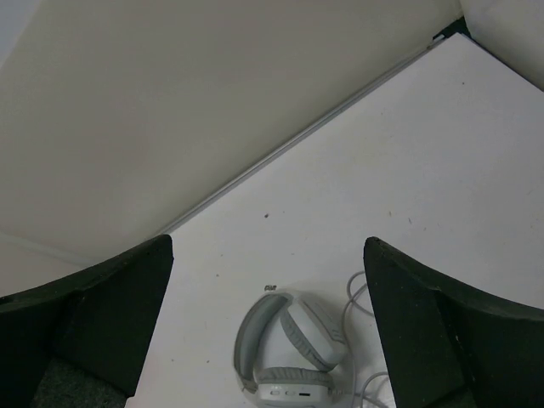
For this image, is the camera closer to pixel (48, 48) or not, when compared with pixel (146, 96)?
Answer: Yes
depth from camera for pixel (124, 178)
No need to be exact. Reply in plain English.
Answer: Around 84 cm.
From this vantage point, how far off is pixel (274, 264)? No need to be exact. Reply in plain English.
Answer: It's about 66 cm away.
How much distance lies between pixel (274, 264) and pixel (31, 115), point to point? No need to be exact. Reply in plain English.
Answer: approx 57 cm
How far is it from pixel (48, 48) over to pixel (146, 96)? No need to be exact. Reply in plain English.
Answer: Around 18 cm, point to point.
